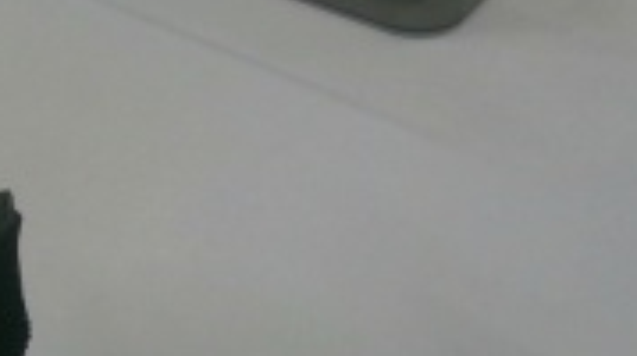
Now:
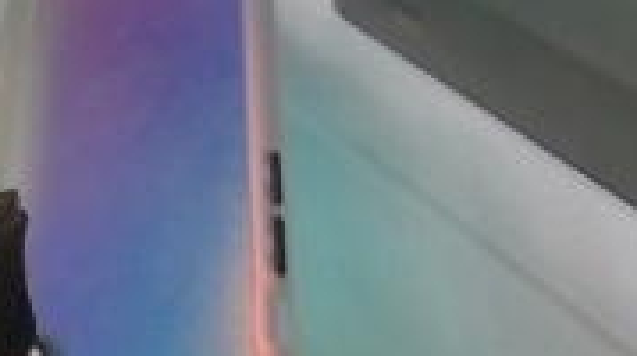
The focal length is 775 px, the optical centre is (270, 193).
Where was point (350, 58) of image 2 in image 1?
out of view
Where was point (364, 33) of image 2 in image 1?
out of view
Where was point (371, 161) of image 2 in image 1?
out of view
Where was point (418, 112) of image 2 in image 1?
out of view
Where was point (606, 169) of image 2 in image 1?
out of view
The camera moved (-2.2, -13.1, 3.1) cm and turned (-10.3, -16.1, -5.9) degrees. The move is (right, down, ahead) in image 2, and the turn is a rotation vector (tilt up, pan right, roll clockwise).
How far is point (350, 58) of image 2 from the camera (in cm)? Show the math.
Match in image 1: out of view, so can't triangulate
Depth by eye: about 29.3 cm
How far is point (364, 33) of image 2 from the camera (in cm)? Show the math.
Match in image 1: out of view, so can't triangulate
Depth by eye: about 30.0 cm
